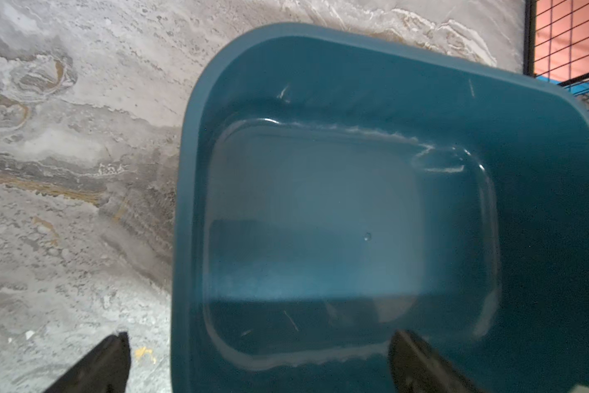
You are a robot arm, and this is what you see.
tool tip to the shallow teal-blue plastic storage box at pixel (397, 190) along axis (centimetres) = 10.5
TCP lateral offset to the shallow teal-blue plastic storage box (centimetres) = right 9.3
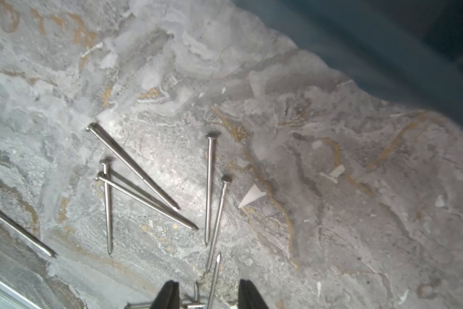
tool tip to the nail at pixel (92, 127) along axis (centimetres) = 6.2
TCP lateral offset to the nail at pixel (92, 127) (centimetres) = left 7.5
